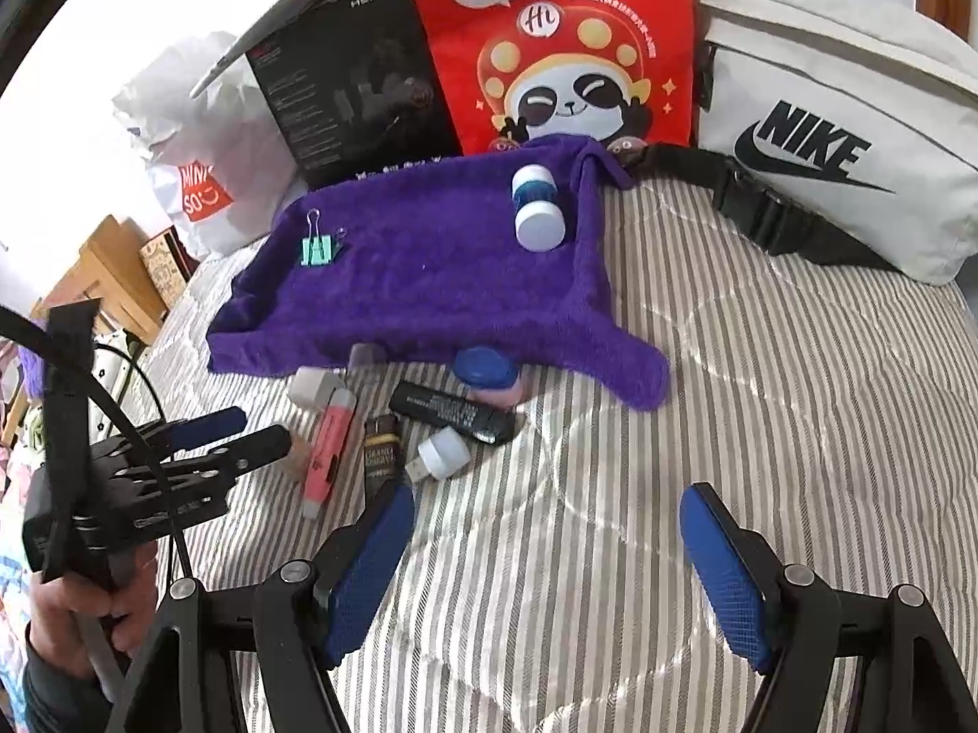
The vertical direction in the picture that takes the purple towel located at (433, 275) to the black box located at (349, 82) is up.
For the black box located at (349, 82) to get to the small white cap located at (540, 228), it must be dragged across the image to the right.
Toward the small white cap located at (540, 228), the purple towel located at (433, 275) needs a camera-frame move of 8.4 cm right, 2.6 cm up and 2.5 cm back.
